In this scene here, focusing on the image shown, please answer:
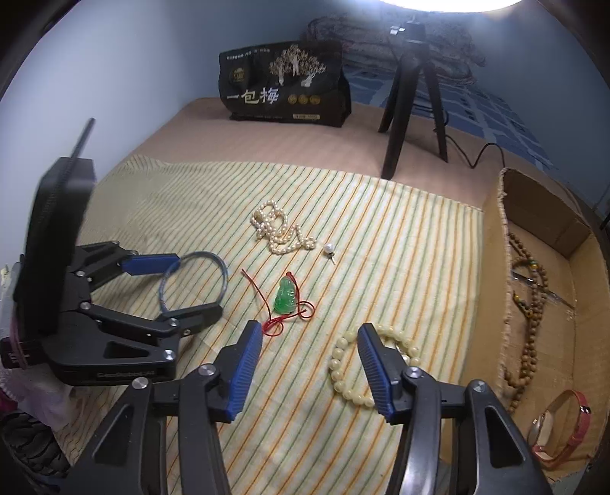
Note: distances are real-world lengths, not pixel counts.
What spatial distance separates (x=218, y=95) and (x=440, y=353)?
0.79m

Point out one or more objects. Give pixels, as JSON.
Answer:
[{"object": "cream bracelet", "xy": [344, 362]}]

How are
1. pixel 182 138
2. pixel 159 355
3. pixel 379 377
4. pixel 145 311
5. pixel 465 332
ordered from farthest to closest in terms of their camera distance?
pixel 182 138, pixel 145 311, pixel 465 332, pixel 159 355, pixel 379 377

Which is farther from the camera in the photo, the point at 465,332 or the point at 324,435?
the point at 465,332

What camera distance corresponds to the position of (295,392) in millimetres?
137

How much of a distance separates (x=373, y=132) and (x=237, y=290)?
312 millimetres

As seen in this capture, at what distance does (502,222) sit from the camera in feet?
0.40

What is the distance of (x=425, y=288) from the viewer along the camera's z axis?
0.17 m

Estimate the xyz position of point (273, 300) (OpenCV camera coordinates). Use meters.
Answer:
(-0.025, 0.027, 0.174)

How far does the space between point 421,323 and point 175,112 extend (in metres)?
0.69

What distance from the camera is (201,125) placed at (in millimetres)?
389

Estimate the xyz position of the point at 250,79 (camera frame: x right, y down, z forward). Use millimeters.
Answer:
(-97, -322, 304)

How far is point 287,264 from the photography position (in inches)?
7.54

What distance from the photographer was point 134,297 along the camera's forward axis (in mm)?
185

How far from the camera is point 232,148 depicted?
0.31m

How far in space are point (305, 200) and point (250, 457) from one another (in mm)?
227

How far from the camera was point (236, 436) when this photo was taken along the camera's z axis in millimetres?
121

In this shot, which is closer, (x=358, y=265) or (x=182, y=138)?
(x=358, y=265)
